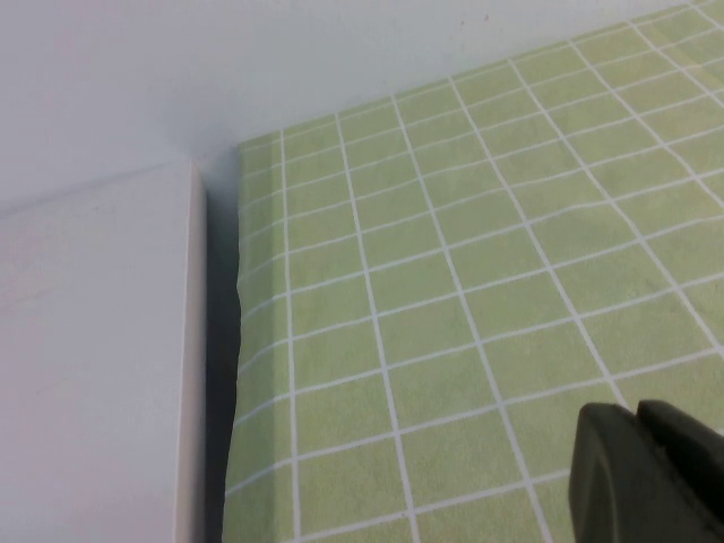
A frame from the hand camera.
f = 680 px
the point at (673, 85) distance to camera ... 48 centimeters.
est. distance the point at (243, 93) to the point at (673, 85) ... 33 centimeters.
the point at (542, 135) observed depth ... 48 centimeters.
